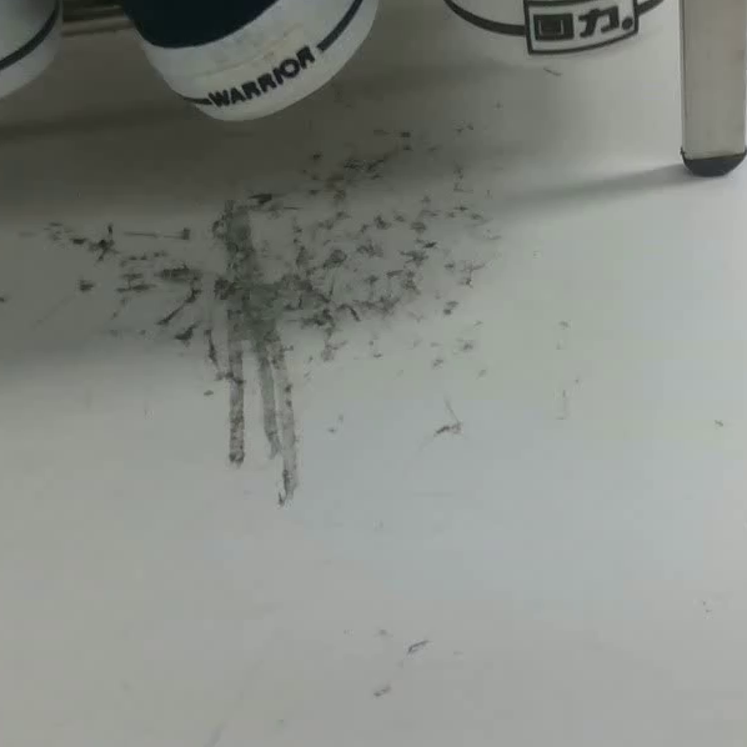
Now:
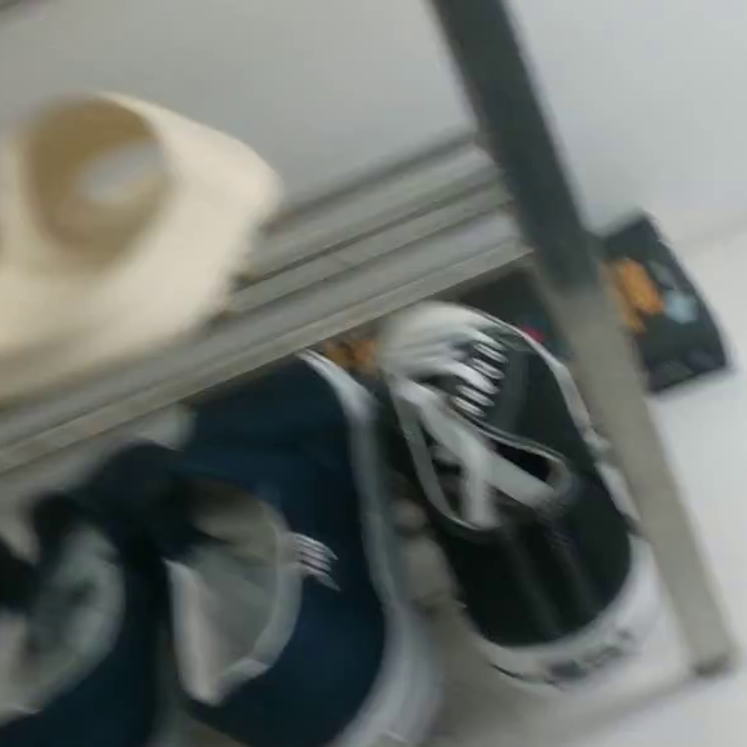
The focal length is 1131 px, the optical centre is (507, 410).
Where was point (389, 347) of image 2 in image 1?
out of view
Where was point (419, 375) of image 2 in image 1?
out of view
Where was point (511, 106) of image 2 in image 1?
out of view
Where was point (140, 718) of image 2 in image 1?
out of view
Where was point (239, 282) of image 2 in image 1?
out of view
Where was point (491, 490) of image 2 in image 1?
out of view
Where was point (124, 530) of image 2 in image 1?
out of view
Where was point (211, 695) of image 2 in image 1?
out of view
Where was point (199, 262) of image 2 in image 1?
out of view
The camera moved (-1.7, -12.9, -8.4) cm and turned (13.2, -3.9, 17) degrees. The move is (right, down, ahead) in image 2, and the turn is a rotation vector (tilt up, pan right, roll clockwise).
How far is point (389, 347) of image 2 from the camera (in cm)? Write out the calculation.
Match in image 1: out of view, so can't triangulate
Estimated depth ≈ 43.6 cm
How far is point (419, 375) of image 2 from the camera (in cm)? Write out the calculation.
Match in image 1: out of view, so can't triangulate
Estimated depth ≈ 41.8 cm
